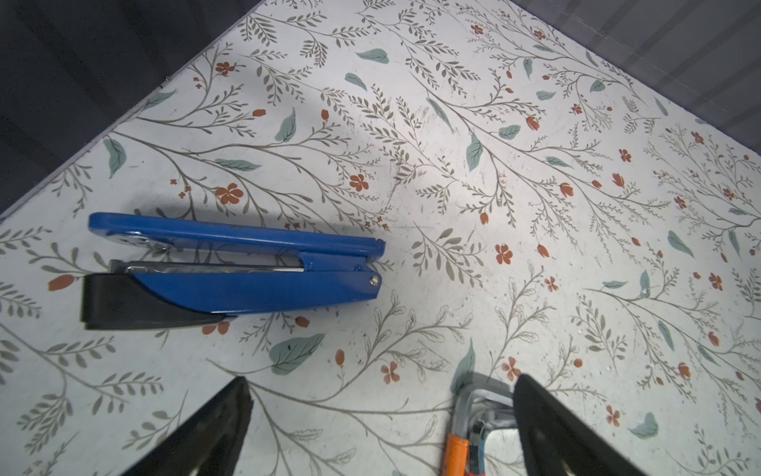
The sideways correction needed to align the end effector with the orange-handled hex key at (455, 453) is 44 mm to the right.
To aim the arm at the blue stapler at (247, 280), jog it 70 mm to the left and 5 mm up.
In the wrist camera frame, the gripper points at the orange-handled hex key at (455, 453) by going down.
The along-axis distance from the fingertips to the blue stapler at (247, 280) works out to 58 mm.
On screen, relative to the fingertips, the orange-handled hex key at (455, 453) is lower.
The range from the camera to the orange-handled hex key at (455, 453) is 154 mm.
